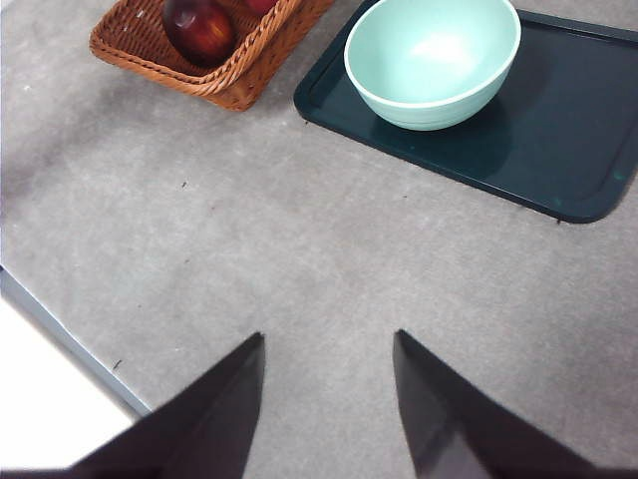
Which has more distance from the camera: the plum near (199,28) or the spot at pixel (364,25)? That would be the plum near (199,28).
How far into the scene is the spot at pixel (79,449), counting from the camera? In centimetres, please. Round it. Its depth is about 32 centimetres.
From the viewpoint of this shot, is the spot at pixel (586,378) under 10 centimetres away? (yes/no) no
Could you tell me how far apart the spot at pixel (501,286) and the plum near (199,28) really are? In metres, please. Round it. Just about 0.34 metres.
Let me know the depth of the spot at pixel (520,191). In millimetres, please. 307 millimetres.
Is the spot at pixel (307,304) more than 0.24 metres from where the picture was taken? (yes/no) yes
